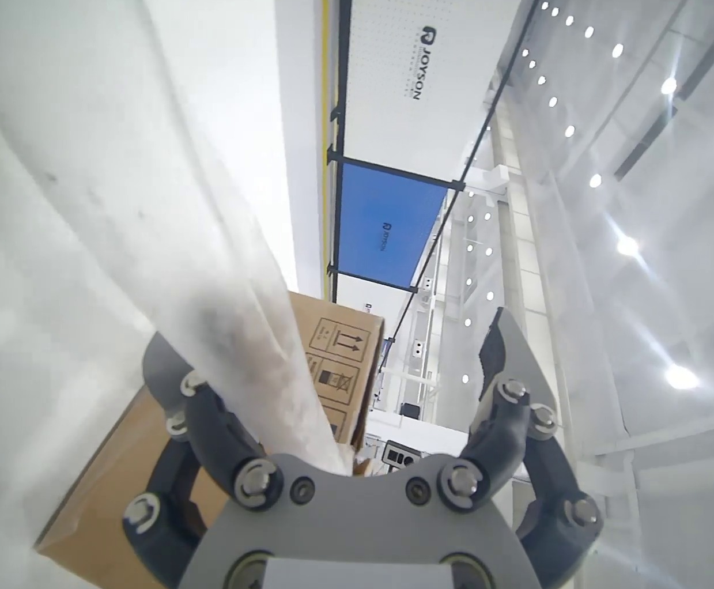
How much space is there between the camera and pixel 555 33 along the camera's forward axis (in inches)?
338.37

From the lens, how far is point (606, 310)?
615.0 centimetres

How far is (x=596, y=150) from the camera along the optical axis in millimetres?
7243

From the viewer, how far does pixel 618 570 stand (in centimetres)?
392.7

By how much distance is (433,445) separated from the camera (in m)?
6.466

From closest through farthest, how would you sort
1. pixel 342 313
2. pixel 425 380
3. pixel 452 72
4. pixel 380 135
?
pixel 342 313
pixel 452 72
pixel 380 135
pixel 425 380

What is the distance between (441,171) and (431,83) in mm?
611

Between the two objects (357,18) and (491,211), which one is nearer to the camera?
(357,18)

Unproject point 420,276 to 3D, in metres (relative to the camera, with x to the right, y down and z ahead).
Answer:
(0.728, -0.202, 3.142)

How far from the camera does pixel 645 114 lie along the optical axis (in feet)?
18.834

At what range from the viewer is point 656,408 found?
14.762ft

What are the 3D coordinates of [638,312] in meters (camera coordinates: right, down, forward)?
(5.950, 0.371, 5.360)

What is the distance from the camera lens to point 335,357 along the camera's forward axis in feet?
0.770

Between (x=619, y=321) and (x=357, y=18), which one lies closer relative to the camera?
(x=357, y=18)

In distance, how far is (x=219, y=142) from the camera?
215mm

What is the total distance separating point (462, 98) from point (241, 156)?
2.049 meters

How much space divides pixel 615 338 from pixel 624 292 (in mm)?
1075

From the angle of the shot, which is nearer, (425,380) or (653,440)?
(653,440)

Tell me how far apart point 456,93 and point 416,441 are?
6855mm

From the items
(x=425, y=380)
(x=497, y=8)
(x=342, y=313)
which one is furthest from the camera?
(x=425, y=380)

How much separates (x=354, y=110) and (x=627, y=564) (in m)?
7.780

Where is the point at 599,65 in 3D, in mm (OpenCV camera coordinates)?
(7015, -6687, 7071)

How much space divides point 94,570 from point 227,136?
33.0 cm
